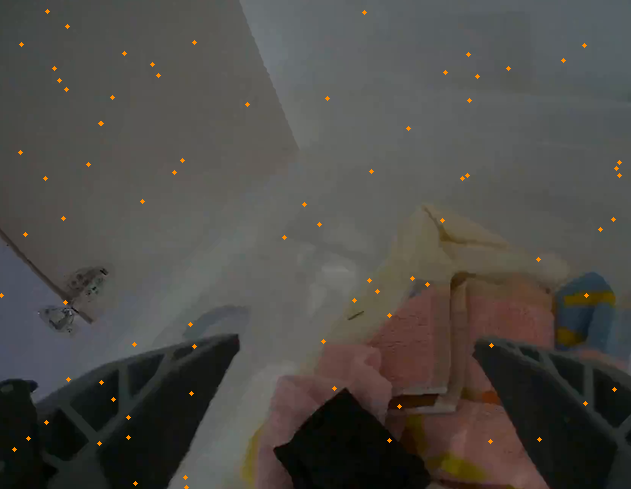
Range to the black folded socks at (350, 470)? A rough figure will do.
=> Around 227 mm.
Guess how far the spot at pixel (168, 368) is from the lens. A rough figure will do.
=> Around 86 mm.
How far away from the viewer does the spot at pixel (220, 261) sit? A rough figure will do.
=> Around 641 mm.
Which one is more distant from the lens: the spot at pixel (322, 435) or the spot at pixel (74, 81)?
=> The spot at pixel (74, 81).
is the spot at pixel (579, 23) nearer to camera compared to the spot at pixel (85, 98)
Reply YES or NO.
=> YES.
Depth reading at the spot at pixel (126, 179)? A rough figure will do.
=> Around 581 mm.
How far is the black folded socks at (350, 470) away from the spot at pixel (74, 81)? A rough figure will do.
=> Around 577 mm.
